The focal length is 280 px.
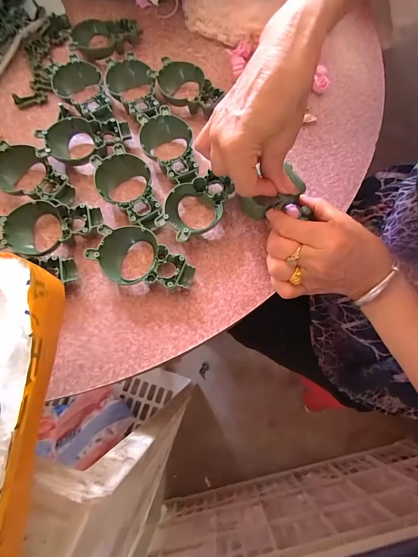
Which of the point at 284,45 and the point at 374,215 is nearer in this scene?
the point at 284,45

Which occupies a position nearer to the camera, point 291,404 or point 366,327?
point 366,327

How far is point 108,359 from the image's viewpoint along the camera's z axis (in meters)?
0.268

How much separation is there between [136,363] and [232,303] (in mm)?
108

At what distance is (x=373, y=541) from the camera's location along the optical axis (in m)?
0.485

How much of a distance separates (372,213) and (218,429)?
865 millimetres

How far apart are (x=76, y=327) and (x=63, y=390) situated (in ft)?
0.191

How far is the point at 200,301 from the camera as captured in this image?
0.933 feet

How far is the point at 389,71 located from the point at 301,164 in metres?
0.281

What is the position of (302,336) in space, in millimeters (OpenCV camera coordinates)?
(161, 101, 487)

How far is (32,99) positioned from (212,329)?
0.379 meters

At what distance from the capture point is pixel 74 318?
0.281 meters

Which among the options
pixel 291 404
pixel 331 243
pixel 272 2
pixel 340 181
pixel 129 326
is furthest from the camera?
pixel 291 404

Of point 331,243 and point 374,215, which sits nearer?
point 331,243

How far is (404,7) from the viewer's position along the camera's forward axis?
0.398 meters

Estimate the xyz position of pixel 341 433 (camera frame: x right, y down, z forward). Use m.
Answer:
(0.430, 0.502, 0.917)

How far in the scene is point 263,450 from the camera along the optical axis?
3.044 feet

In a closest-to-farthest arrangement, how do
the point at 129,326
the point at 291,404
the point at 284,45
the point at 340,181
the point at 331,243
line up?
the point at 284,45, the point at 331,243, the point at 129,326, the point at 340,181, the point at 291,404

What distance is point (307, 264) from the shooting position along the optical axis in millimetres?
258

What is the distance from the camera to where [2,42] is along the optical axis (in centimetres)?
40.1

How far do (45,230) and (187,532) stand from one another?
0.775 metres

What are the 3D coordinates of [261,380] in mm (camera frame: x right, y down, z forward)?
(188, 367, 1015)

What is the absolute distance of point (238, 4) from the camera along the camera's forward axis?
38.2 cm
